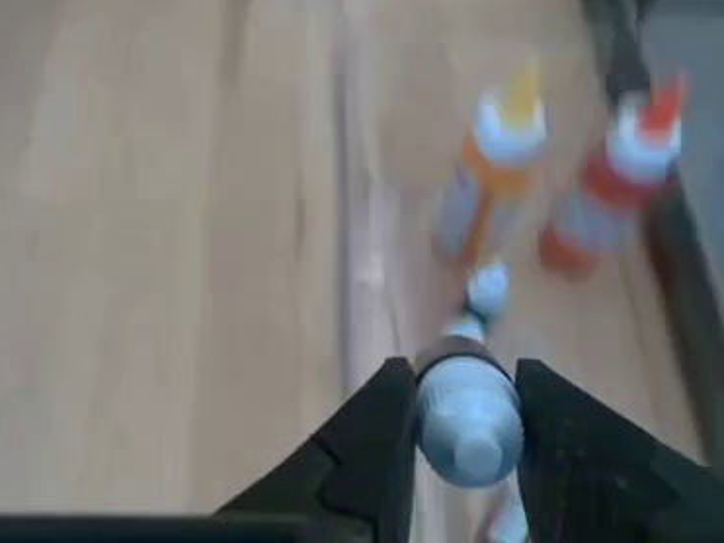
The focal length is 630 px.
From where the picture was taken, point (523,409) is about nine centimetres away.
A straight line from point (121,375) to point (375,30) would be twenty-five centimetres long.
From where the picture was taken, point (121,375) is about twenty-nine centimetres away.
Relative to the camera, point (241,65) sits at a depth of thirty-seven centimetres.
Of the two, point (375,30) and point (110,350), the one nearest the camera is point (110,350).
